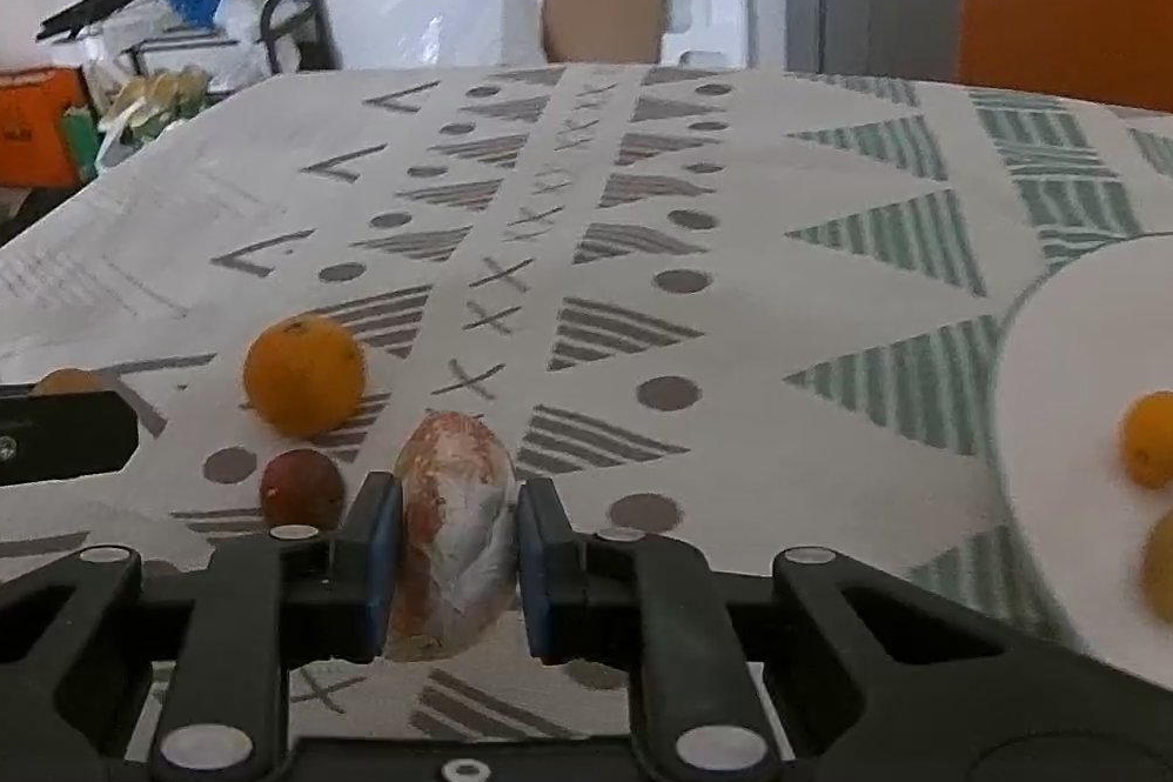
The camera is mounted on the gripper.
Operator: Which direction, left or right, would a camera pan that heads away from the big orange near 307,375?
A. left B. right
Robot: B
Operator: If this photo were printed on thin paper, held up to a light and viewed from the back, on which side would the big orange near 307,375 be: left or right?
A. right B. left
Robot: A
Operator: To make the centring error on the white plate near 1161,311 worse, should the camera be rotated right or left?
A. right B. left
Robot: B
